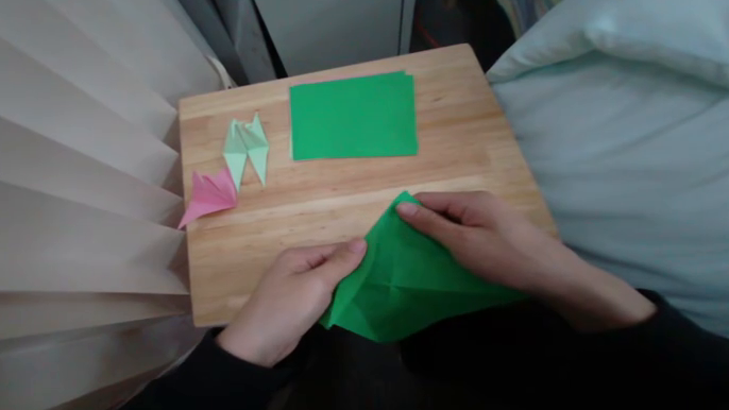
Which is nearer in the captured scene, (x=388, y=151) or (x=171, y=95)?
(x=388, y=151)

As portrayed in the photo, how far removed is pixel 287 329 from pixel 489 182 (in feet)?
0.983

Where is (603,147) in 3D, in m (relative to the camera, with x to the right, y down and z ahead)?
(0.229, -0.073, 0.364)

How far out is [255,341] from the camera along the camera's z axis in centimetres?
18.6

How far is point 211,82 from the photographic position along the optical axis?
0.579 metres

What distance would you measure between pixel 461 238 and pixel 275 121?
12.80 inches

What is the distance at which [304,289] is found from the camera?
20.7 centimetres

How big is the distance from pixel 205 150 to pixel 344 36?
1.427ft

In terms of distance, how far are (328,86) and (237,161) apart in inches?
6.88

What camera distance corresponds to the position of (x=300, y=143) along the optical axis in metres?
0.420

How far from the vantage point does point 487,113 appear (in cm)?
42.9

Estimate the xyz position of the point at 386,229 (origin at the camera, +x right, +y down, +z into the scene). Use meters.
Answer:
(0.016, 0.026, 0.258)

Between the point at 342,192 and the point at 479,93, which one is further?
the point at 479,93

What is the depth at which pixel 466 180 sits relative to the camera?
394mm

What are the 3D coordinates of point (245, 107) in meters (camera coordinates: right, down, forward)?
(-0.161, -0.173, 0.447)

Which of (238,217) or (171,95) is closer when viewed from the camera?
(238,217)

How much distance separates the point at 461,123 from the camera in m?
0.425

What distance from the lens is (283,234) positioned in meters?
0.377

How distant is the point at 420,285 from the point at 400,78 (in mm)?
350

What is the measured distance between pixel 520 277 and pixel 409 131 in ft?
0.912

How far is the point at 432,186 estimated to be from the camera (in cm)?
39.2
